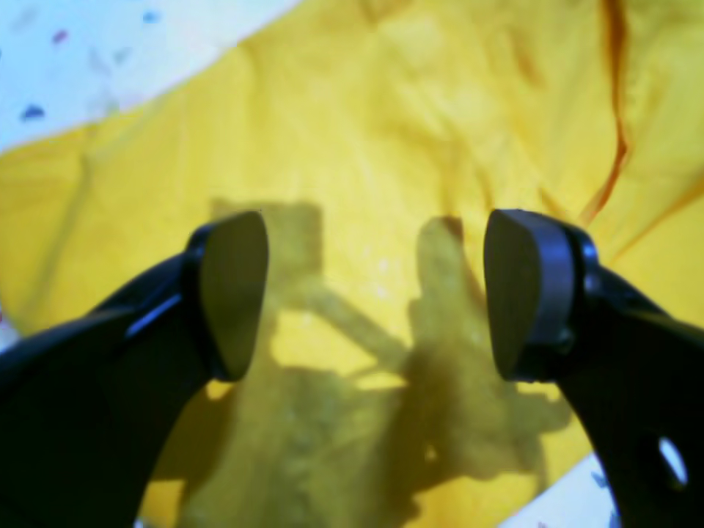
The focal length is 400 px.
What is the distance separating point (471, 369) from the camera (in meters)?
0.14

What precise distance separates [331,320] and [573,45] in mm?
144

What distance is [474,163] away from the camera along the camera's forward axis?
0.16m

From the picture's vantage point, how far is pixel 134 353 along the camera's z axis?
0.07 m

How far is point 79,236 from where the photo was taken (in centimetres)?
15.6

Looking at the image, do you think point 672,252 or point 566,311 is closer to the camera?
point 566,311

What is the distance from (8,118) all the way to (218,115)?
0.08m

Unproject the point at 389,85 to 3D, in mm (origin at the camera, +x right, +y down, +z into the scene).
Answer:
(15, -71, 159)

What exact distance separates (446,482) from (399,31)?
174 millimetres

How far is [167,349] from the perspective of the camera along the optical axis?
2.92 inches

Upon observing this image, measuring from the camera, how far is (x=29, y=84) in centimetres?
16.5

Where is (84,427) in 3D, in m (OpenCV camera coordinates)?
(-0.037, 0.023, 0.059)

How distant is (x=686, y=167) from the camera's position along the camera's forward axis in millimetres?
143

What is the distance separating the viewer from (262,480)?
14.3 cm

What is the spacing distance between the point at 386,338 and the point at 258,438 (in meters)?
0.06

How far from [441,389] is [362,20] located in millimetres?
149

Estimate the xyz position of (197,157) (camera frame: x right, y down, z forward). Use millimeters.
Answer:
(-59, -41, 159)

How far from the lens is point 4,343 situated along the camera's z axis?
6.00 inches

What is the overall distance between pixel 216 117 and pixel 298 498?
0.14m

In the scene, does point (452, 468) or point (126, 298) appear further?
point (452, 468)

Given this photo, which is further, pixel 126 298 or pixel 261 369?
pixel 261 369
